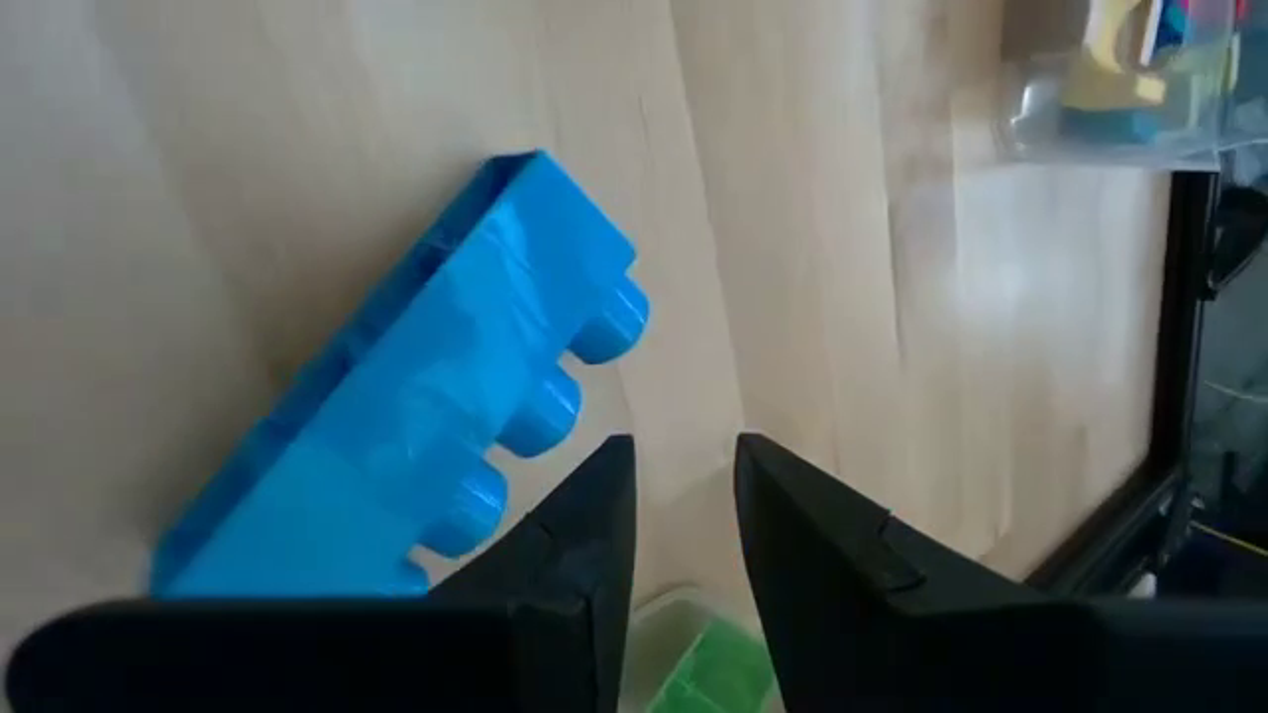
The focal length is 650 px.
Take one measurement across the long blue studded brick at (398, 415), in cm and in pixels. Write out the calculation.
Actual span ~ 6.0 cm
Edges: (325, 353), (504, 505)
Apparent span = sqrt((504 - 325)**2 + (505 - 353)**2) = 235 px
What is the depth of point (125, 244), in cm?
14.3
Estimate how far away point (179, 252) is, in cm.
14.8
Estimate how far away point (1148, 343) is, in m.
0.449
